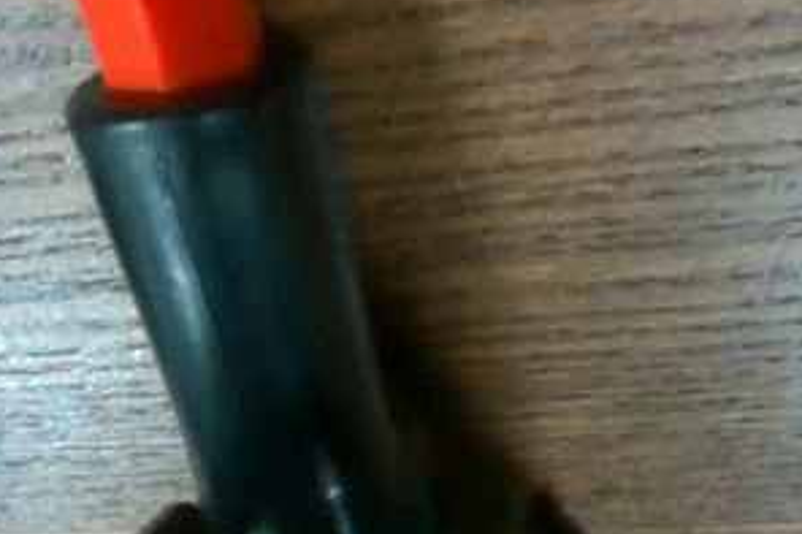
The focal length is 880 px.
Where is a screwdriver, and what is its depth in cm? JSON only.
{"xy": [196, 115], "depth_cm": 5.6}
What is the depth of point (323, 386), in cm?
6.8
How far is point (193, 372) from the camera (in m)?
0.066
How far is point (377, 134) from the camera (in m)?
0.073
